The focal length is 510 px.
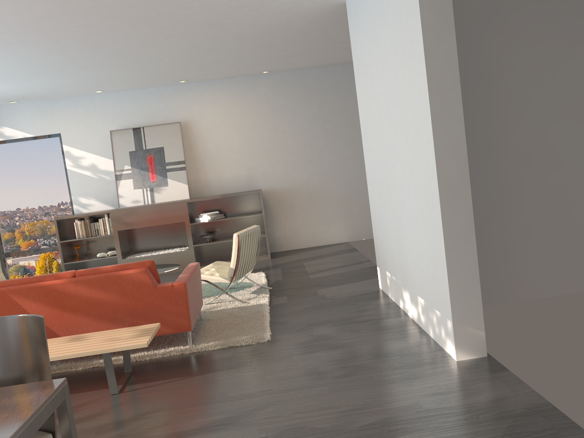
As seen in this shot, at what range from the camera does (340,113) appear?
8993 millimetres

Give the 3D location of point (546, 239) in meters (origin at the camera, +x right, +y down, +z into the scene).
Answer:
(2.28, 0.23, 4.54)

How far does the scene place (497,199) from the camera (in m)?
4.48

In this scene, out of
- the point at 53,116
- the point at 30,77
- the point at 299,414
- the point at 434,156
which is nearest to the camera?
the point at 299,414

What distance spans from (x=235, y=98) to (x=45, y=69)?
3171 millimetres

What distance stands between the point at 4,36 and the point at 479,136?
4723 mm

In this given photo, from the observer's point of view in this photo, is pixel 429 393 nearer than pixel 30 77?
Yes

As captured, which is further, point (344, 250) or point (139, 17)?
point (344, 250)

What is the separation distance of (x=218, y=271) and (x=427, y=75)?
3.54 metres

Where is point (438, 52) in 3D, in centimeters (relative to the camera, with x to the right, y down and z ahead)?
(95, -106, 330)

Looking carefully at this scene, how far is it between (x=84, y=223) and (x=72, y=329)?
14.4ft

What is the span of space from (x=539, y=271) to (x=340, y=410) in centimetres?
257

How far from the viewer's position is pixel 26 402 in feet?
6.33

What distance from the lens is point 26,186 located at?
8.83 m

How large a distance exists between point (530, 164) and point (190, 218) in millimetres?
5558

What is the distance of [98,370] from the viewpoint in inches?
166

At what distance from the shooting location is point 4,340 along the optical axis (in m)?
2.28

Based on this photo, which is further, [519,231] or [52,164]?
[52,164]

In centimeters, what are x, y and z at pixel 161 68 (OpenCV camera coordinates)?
(-191, -214, 741)

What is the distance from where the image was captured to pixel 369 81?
15.9 ft

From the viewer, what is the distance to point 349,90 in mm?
8969

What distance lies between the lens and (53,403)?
1984 mm

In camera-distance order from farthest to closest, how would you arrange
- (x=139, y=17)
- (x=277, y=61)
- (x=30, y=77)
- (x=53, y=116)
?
(x=53, y=116) > (x=277, y=61) > (x=30, y=77) > (x=139, y=17)
